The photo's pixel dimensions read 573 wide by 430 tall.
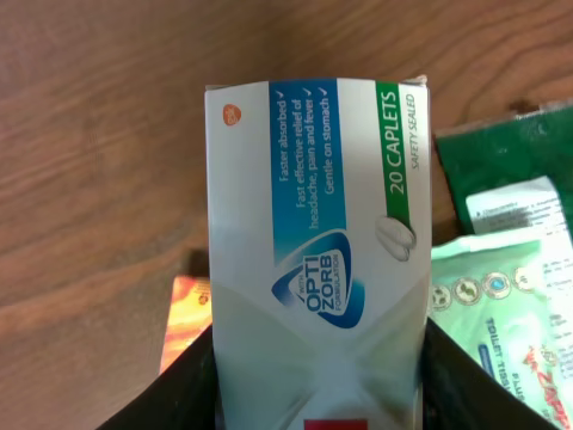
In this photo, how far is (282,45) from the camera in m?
0.24

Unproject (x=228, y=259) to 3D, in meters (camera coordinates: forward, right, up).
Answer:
(0.078, -0.011, -0.009)

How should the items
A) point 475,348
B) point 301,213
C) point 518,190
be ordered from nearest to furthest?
point 301,213
point 475,348
point 518,190

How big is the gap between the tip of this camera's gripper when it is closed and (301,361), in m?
0.02

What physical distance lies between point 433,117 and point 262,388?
0.21 metres

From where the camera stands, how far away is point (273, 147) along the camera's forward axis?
0.251 ft

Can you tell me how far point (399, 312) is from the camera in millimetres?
76

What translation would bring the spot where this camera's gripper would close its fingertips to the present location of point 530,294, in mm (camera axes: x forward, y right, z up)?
(100, 122, -8)

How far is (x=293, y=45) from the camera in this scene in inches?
9.48

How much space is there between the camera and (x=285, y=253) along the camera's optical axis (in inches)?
2.99

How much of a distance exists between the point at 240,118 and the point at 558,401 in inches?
8.38

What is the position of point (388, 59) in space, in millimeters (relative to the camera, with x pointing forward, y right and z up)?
(241, 65, 99)

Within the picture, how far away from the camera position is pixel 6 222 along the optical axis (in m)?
0.22

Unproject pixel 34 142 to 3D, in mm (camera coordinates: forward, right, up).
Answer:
(228, -142, 41)

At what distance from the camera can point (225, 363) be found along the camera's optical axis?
7.9 cm

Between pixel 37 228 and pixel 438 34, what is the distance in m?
0.27

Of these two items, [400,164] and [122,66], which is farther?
[122,66]

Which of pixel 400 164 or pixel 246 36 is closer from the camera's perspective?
pixel 400 164

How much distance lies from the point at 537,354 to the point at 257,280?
184 millimetres

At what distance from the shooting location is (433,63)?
241 millimetres

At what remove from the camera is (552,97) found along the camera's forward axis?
0.24 m

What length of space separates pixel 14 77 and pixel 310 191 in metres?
0.24

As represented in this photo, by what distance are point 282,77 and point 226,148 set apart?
174mm

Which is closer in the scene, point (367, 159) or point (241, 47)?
point (367, 159)

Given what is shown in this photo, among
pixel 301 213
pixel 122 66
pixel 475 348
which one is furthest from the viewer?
pixel 122 66

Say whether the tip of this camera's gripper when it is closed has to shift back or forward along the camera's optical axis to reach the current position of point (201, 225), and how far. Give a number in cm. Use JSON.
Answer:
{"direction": "forward", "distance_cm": 12.8}

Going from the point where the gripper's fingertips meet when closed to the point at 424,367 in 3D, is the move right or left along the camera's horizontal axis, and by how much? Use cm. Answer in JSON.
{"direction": "right", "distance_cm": 2.1}
